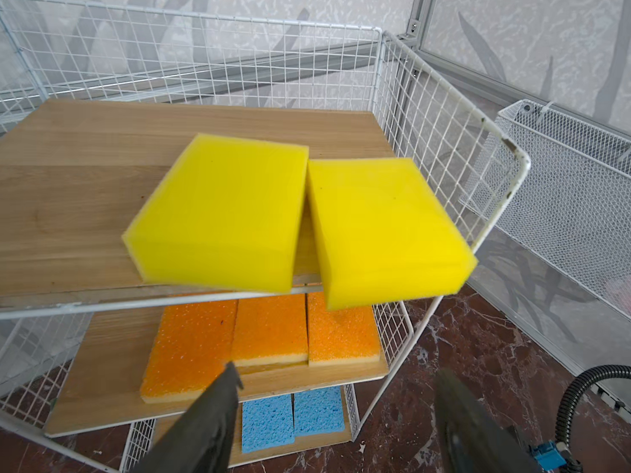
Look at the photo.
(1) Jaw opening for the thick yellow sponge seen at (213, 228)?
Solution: 2.8 inches
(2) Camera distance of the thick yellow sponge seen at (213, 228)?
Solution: 5.0 inches
